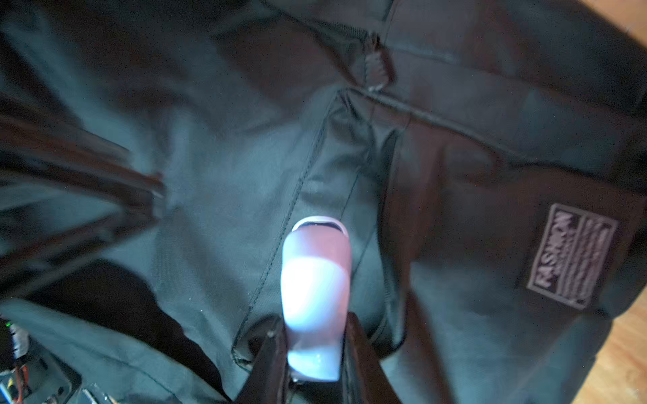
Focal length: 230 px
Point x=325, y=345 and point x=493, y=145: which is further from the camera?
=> point x=493, y=145
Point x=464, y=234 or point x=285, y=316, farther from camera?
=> point x=464, y=234
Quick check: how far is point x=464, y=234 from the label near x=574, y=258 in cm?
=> 5
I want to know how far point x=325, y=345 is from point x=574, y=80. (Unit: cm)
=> 18
